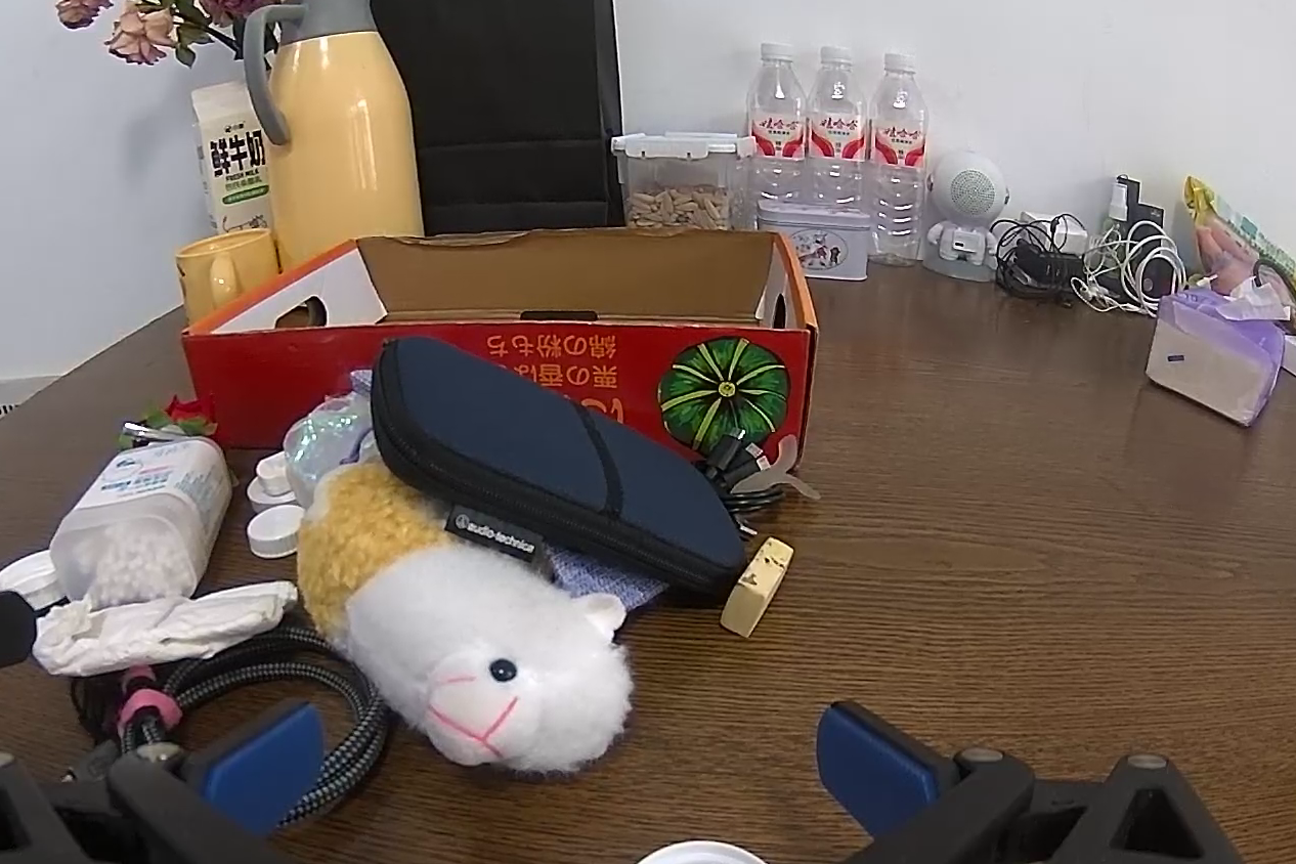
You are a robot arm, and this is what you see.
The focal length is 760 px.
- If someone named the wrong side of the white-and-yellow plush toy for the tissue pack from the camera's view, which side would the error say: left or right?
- Left.
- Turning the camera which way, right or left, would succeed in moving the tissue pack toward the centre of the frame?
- Right.
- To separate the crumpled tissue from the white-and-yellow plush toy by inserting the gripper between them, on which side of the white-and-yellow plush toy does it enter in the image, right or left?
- Left.
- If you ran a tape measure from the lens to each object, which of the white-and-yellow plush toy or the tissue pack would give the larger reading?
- The tissue pack.
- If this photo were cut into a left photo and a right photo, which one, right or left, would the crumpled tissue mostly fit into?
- Left.
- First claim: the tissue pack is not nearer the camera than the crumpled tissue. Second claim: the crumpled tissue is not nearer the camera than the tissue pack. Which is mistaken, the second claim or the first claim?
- The second claim.
